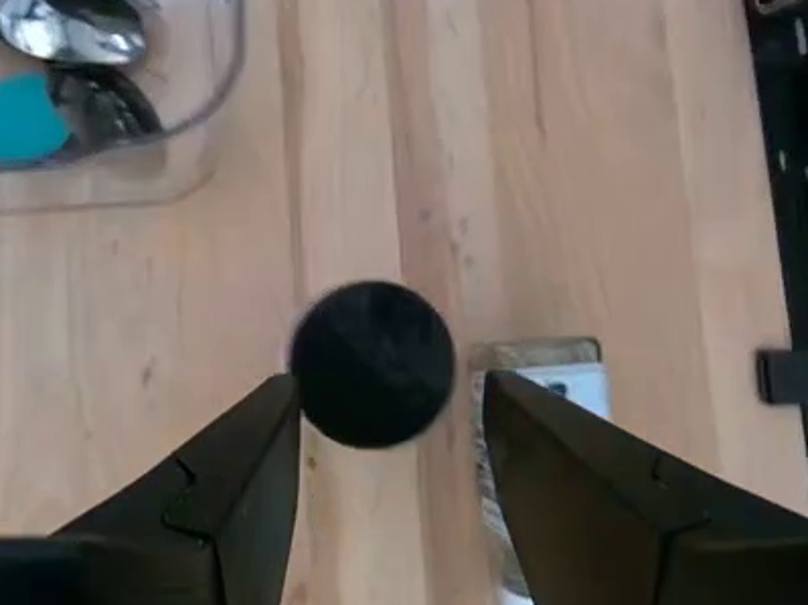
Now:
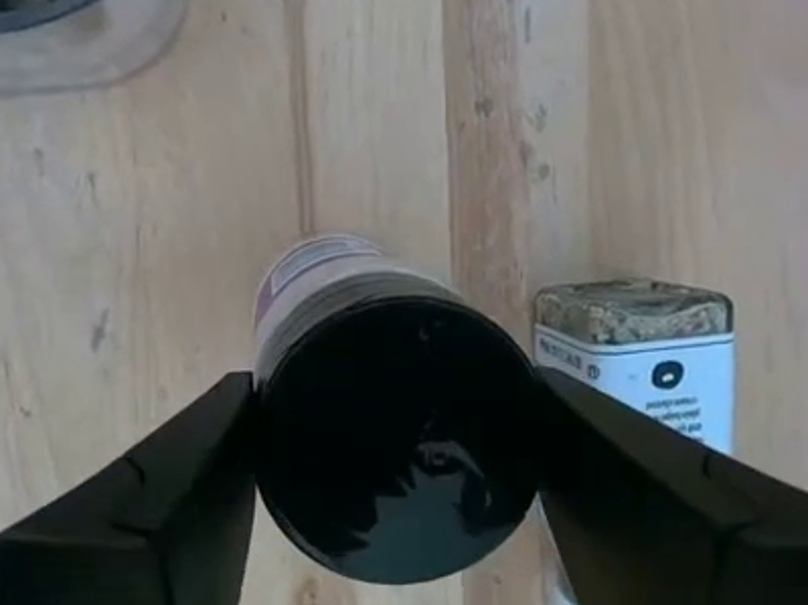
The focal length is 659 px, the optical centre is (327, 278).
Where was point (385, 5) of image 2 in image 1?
[352, 151]
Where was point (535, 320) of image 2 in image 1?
[470, 368]
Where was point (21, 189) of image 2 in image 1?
[102, 270]
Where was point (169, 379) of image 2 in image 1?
[196, 410]
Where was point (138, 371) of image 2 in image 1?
[174, 403]
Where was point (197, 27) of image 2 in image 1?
[227, 165]
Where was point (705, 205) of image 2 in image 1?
[592, 286]
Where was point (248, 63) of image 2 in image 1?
[260, 188]
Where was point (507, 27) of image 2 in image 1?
[436, 165]
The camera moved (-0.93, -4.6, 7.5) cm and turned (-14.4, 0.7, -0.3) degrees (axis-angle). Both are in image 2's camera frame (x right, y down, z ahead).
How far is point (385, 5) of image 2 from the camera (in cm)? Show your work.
Same point in image 1: (352, 151)
Lens distortion: small
With the camera's turn undone = (352, 151) rotated by (14.4, -0.7, 0.3) degrees = (347, -33)
Disparity in x = 347 - 385 = -38 px
Pixels from centre = 347 - 327 = 20 px
Depth = (focal length * move right - pixels from centre * move ahead) / disparity = (659 * (-0.93) - 20 * 7.5) / (-38) = (-612.87 - 150) / (-38) = -762.87 / (-38) = 20.1 cm
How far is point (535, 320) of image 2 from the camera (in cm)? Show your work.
Same point in image 1: (470, 368)
Lens distortion: small
With the camera's turn undone = (470, 368) rotated by (14.4, -0.7, 0.3) degrees = (461, 202)
Disparity in y = 202 - 320 = -118 px
Pixels from centre = 202 - 278 = -76 px
Depth = (focal length * move down - pixels from centre * move ahead) / disparity = (659 * (-4.6) - (-76) * 7.5) / (-118) = (-3031.4 - (-570)) / (-118) = -2461.4 / (-118) = 20.9 cm
